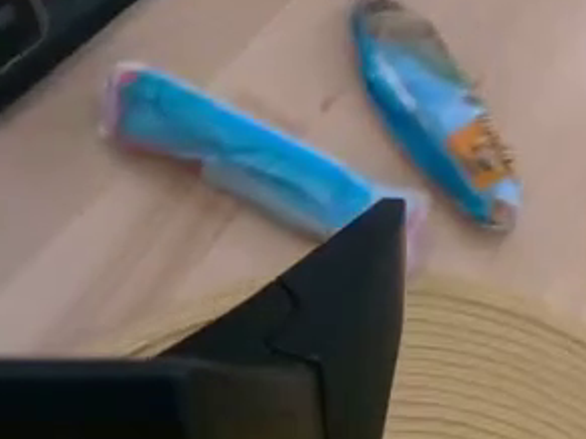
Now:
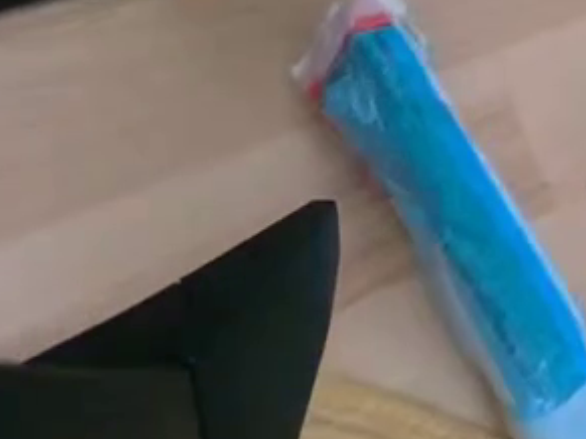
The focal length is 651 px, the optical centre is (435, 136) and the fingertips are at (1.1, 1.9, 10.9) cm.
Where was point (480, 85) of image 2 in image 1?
[231, 86]
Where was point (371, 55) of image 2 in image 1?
[136, 91]
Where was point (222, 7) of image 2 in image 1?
[34, 125]
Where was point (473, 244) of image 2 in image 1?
[254, 153]
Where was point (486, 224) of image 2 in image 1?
[256, 141]
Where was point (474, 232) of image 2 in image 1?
[251, 148]
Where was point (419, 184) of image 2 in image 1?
[205, 140]
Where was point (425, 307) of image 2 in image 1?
[259, 219]
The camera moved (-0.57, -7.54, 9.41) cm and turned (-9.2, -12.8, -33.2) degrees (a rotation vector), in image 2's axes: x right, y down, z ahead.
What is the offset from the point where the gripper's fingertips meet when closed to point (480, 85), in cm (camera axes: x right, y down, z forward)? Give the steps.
In image 1: (231, 86)
Lens distortion: small
With the camera's turn undone = (231, 86) rotated by (9.2, 12.8, 33.2) degrees = (460, -76)
Shift in y = -76 - 85 = -161 px
Pixels from centre = -76 - 136 = -212 px
Depth = (focal length * move down - pixels from centre * move ahead) / shift = (651 * (-7.54) - (-212) * 9.41) / (-161) = (-4908.54 - (-1994.92)) / (-161) = -2913.62 / (-161) = 18.1 cm
Right of the camera = (x - centre x) * depth / focal length = (480 - 435) * 18.1 / 651 = 1.3 cm
Down from the camera = (y - centre y) * depth / focal length = (85 - 136) * 18.1 / 651 = -1.4 cm
Offset = (right, down, depth) - fingertips = (1.3, -1.4, 18.1) - (1.1, 1.9, 10.9) = (0.2, -3.3, 7.2) cm
Between the fingers? no
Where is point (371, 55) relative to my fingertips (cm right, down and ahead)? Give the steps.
In image 1: (136, 91)
Lens distortion: small
With the camera's turn undone = (136, 91) rotated by (9.2, 12.8, 33.2) degrees = (381, -119)
Shift in y = -119 - 55 = -174 px
Pixels from centre = -119 - 136 = -255 px
Depth = (focal length * move down - pixels from centre * move ahead) / shift = (651 * (-7.54) - (-255) * 9.41) / (-174) = (-4908.54 - (-2399.55)) / (-174) = -2508.99 / (-174) = 14.4 cm
Right of the camera = (x - centre x) * depth / focal length = (371 - 435) * 14.4 / 651 = -1.4 cm
Down from the camera = (y - centre y) * depth / focal length = (55 - 136) * 14.4 / 651 = -1.8 cm
Offset = (right, down, depth) - fingertips = (-1.4, -1.8, 14.4) - (1.1, 1.9, 10.9) = (-2.5, -3.7, 3.5) cm
Between the fingers? no
